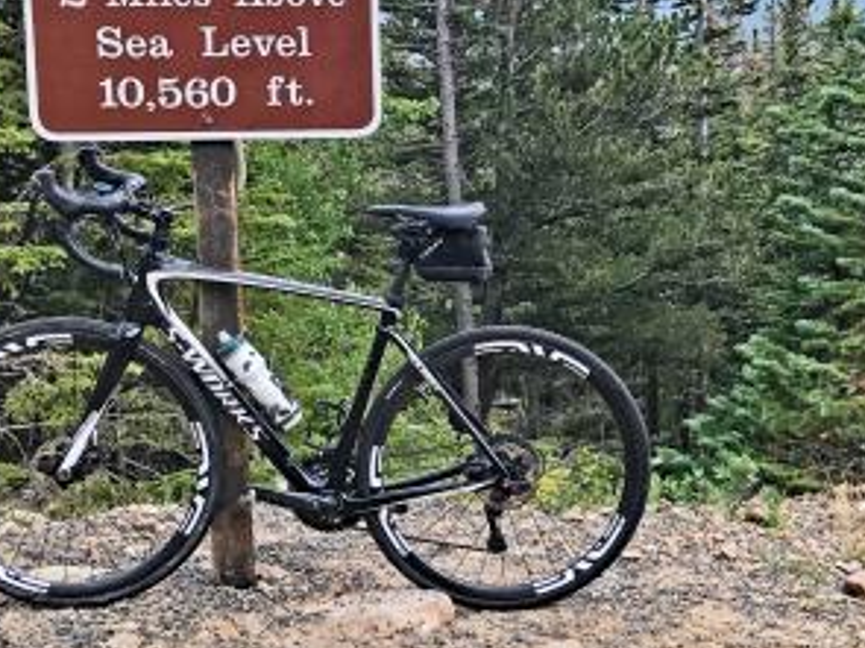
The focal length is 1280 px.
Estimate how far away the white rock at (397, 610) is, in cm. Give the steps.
Opposite edges: (323, 614), (456, 611)
Actual size ≈ 41.1 cm
Apparent size = √((456 − 323)² + (614 − 611)²) = 133 px
Depth = focal length × actual size / apparent size = 1280 × 41.1 / 133 = 395.5 cm
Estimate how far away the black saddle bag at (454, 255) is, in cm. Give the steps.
Opposite edges: (415, 265), (492, 265)
Actual size ≈ 24.2 cm
Apparent size = 492 − 415 = 77 px
Depth = focal length × actual size / apparent size = 1280 × 24.2 / 77 = 402.3 cm
